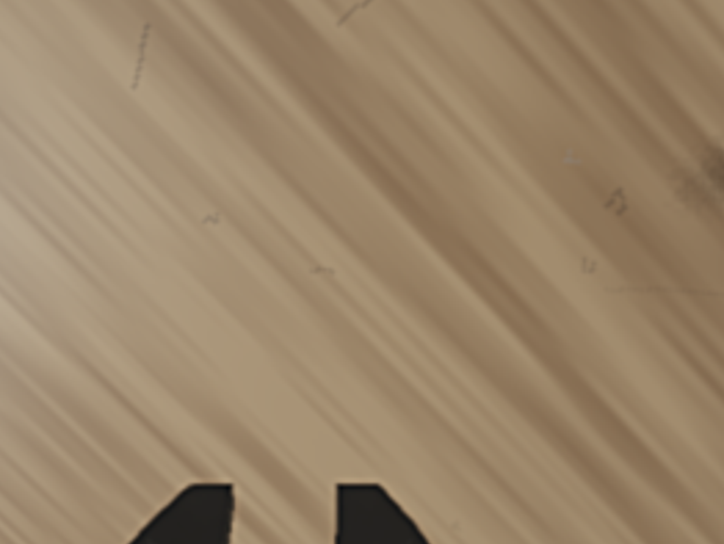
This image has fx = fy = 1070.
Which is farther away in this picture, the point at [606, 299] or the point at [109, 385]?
The point at [109, 385]

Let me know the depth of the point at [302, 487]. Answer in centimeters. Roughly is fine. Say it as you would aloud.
Twenty centimetres

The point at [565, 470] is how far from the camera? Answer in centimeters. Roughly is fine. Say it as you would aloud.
Nineteen centimetres

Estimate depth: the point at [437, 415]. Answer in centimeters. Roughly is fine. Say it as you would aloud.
Nineteen centimetres

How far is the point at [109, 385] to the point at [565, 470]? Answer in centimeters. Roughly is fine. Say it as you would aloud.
Nine centimetres

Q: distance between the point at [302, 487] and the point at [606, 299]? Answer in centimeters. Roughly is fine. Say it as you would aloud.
Seven centimetres

